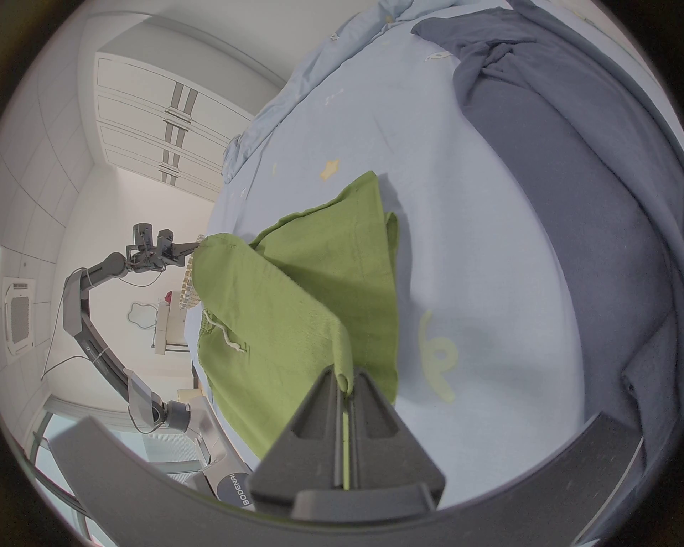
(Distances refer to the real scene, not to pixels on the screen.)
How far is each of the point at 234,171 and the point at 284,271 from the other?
0.941m

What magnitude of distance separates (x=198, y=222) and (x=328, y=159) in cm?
278.8

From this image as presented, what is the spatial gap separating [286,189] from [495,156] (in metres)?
0.286

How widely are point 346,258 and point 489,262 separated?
3.51 inches

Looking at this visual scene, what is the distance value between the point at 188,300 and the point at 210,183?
185.6cm

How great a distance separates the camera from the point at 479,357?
0.077 metres

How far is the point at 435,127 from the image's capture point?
12.4 cm

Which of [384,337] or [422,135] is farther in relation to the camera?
[422,135]

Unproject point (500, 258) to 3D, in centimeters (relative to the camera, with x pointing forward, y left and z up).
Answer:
(8.1, -8.7, 0.8)

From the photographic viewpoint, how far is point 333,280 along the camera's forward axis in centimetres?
13.3

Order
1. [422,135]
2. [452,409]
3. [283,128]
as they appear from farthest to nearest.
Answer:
1. [283,128]
2. [422,135]
3. [452,409]

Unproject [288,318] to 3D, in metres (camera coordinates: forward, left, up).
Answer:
(0.140, 0.041, -0.035)

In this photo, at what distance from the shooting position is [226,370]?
24.7cm

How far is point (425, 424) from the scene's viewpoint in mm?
84

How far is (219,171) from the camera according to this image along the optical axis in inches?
58.00

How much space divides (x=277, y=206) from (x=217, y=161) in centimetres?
172.7

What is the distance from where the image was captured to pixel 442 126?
0.391 feet

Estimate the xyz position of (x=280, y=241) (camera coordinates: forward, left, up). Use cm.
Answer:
(19.0, 6.5, 3.4)

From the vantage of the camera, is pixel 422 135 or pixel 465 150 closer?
pixel 465 150

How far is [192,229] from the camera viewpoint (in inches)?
82.13

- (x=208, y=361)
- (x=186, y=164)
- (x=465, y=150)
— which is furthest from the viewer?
(x=186, y=164)

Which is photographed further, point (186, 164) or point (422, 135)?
point (186, 164)

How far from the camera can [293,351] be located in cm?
13.5
